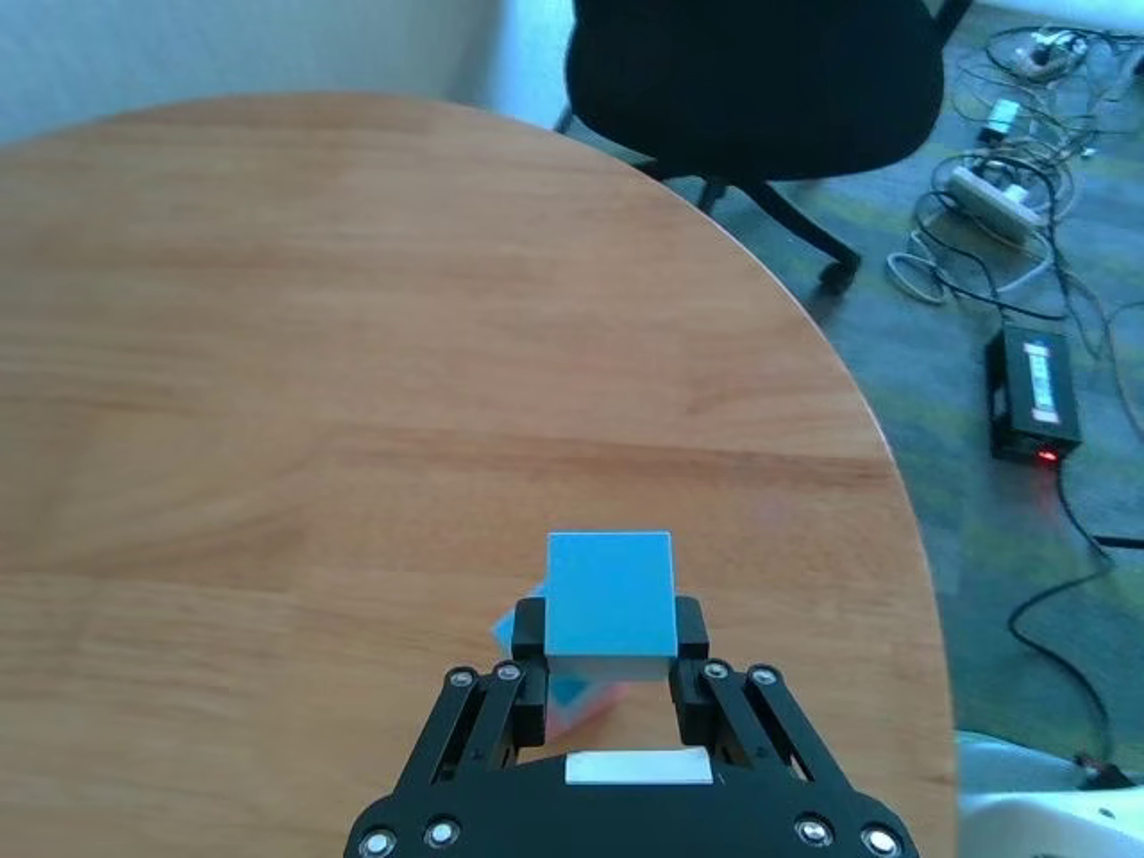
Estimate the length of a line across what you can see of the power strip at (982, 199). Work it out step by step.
True span ≈ 18.9 cm
Endpoints: (949, 177), (1031, 232)
Span in pixels = √((1031 − 949)² + (232 − 177)²) = 99 px
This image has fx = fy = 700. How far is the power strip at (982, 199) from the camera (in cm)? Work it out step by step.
Distance from the camera = focal length × true span ÷ span in pixels = 700 × 18.9 ÷ 99 = 133.6 cm
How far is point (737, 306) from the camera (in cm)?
33.3
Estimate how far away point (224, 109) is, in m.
0.41
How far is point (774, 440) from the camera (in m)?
0.29
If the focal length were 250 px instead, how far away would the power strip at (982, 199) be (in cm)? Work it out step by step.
Distance from the camera = focal length × true span ÷ span in pixels = 250 × 18.9 ÷ 99 = 47.7 cm
